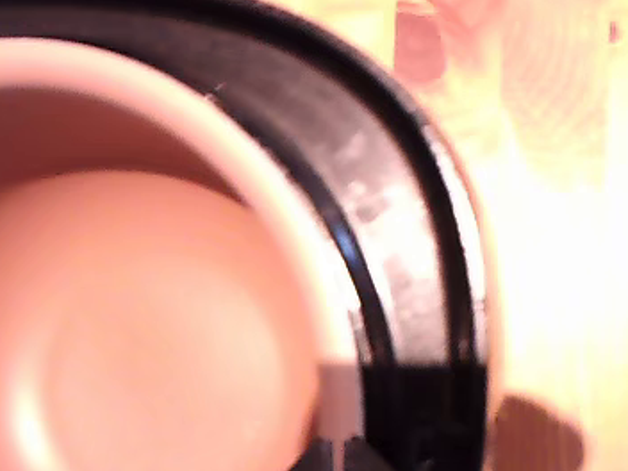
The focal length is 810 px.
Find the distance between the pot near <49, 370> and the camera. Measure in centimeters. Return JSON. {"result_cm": 24.1}
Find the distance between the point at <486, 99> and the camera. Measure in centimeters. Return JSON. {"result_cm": 35.8}
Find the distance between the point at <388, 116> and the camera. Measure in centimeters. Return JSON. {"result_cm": 17.4}
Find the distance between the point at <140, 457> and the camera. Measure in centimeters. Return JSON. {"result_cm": 23.6}
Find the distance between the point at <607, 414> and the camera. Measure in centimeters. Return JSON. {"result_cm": 33.5}
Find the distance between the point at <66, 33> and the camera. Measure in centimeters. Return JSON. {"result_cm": 19.1}
